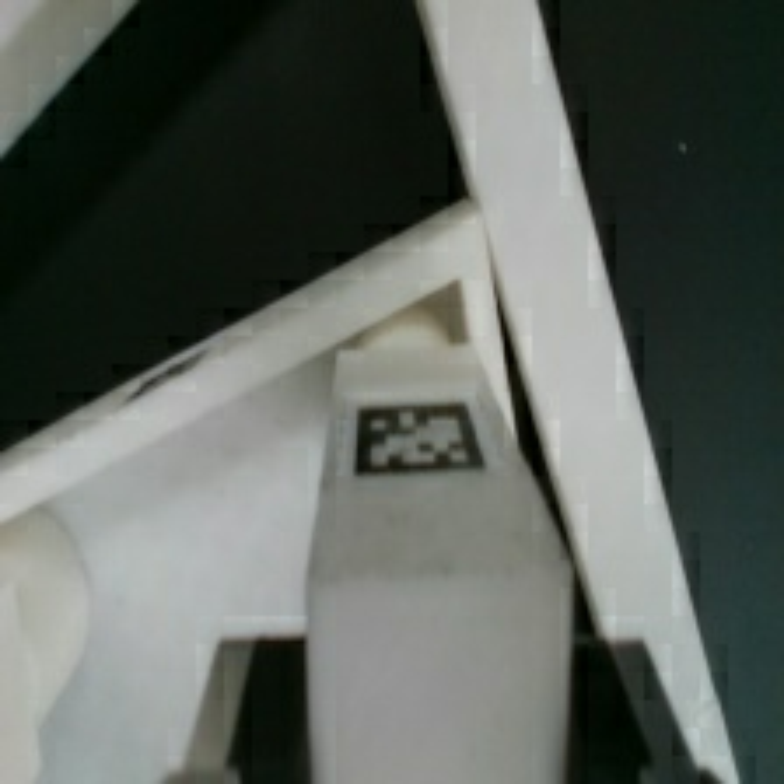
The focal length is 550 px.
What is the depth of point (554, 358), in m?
0.12
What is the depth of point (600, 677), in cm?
7.8
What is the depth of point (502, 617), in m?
0.06
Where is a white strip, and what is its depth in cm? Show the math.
Position in the image: (495, 68)
Endpoints: (534, 403), (632, 377)
Size in pixels = √((632 − 534)² + (403 − 377)²) = 101 px
Actual size ≈ 2.1 cm
Depth = focal length × actual size ÷ size in pixels = 550 × 2.1 ÷ 101 = 11.4 cm
